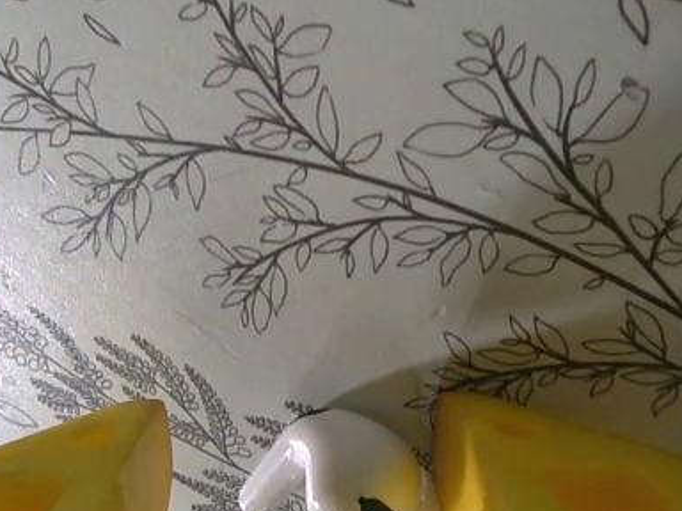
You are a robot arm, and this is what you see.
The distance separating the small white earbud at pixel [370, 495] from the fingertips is 12 mm.
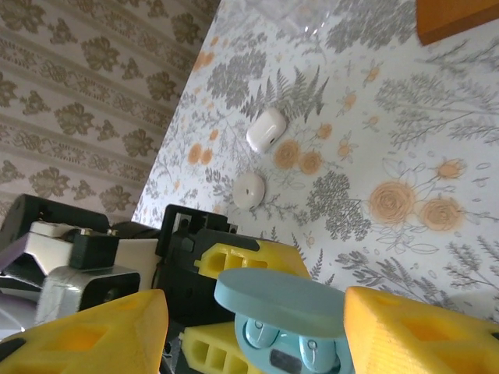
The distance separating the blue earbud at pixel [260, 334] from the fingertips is 57 mm.
